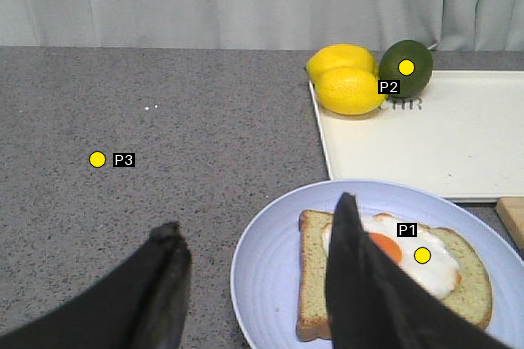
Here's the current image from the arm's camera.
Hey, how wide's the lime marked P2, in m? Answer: 0.065 m
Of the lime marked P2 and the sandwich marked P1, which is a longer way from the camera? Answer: The lime
